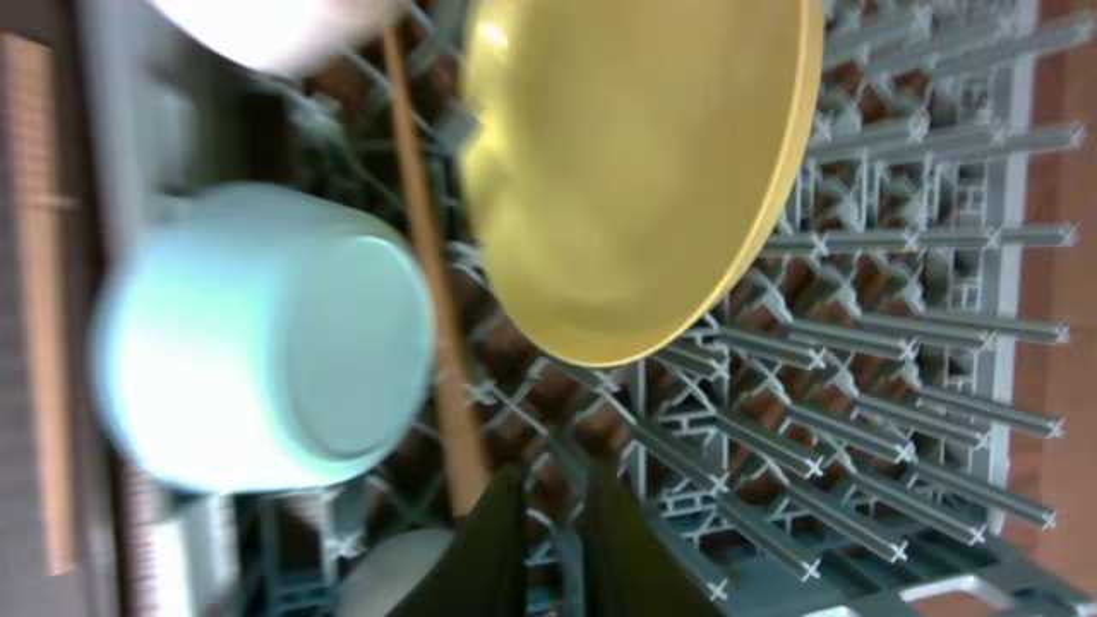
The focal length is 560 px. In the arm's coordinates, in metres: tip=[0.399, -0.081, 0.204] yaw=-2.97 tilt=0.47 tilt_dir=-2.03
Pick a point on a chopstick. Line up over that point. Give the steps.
Chopstick: at (458, 422)
Going straight down, the gripper lands at: (448, 372)
Error right in the picture ≈ 0.003 m
Error up in the picture ≈ -0.019 m
Picture right, in the arm's axes = (cos(yaw), sin(yaw)) = (cos(-2.97), sin(-2.97)) = (-0.985, -0.171)
Picture up, in the arm's axes = (-sin(yaw), cos(yaw)) = (0.171, -0.985)
Move = error right × picture right + error up × picture up = 0.003 × (-0.985, -0.171) + (-0.019) × (0.171, -0.985) = (-0.006, 0.018) m
New position = tip + move = (0.399, -0.081) + (-0.006, 0.018) = (0.393, -0.063) m
Distance to move = √((-0.006)² + 0.018²) = 0.019 m
Already lined up (within 0.02 m)? 0.019 < 0.02, so yes
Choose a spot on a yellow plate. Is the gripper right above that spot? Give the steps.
Yellow plate: at (641, 96)
Going straight down, the gripper lands at: (448, 372)
Error right in the picture ≈ 0.061 m
Error up in the picture ≈ 0.102 m
Picture right, in the arm's axes = (cos(yaw), sin(yaw)) = (cos(-2.97), sin(-2.97)) = (-0.985, -0.171)
Picture up, in the arm's axes = (-sin(yaw), cos(yaw)) = (0.171, -0.985)
Move = error right × picture right + error up × picture up = 0.061 × (-0.985, -0.171) + 0.102 × (0.171, -0.985) = (-0.043, -0.111) m
New position = tip + move = (0.399, -0.081) + (-0.043, -0.111) = (0.356, -0.192) m
Distance to move = √((-0.043)² + (-0.111)²) = 0.119 m
Lined up (within 0.02 m)? 0.119 ≥ 0.02, so no
